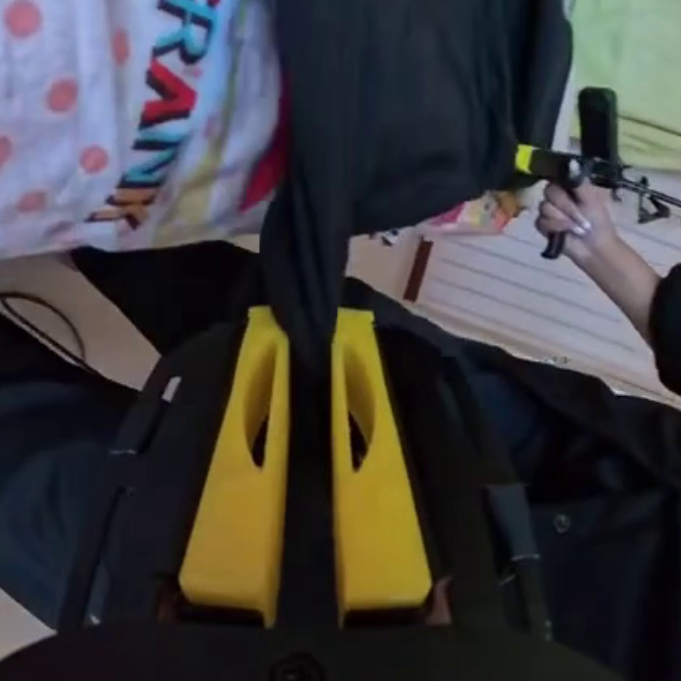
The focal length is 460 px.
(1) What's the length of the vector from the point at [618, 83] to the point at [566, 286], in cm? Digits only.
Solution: 114.5
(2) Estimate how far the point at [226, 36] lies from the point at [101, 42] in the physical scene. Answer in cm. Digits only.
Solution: 4.9
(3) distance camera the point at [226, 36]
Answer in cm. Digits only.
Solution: 12.6
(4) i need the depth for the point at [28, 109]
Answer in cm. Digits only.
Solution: 8.5
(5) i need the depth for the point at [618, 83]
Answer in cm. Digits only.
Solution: 163.7
